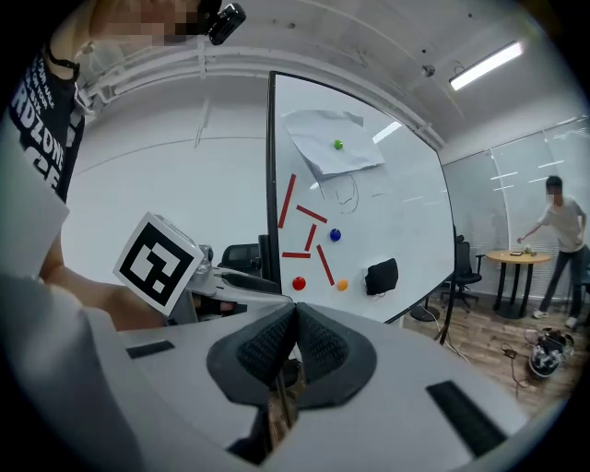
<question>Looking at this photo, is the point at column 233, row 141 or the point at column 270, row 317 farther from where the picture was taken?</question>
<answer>The point at column 233, row 141</answer>
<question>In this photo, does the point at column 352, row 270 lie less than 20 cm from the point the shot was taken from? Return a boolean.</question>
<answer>False</answer>
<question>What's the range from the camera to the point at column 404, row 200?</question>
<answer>43.8 cm</answer>
